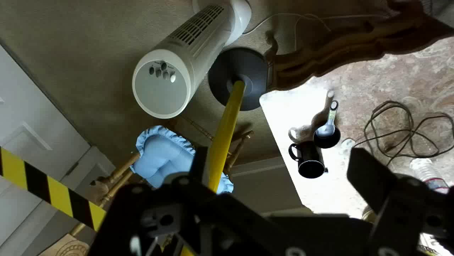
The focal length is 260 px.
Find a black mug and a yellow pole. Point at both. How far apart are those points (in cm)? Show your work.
Black mug: pixel (311, 166), depth: about 84.0 cm
Yellow pole: pixel (218, 151), depth: about 88.5 cm
Gap across the image: about 30.5 cm
Depth gap = 88.5 - 84.0 = 4.5 cm
Distance = sqrt(gap across the image^2 + depth gap^2) = sqrt(30.5^2 + 4.5^2) = 30.8 cm
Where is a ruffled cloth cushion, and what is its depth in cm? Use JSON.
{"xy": [166, 150], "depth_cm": 114.4}
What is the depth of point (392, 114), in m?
0.761
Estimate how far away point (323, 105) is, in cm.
78.1
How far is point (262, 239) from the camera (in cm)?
7.4
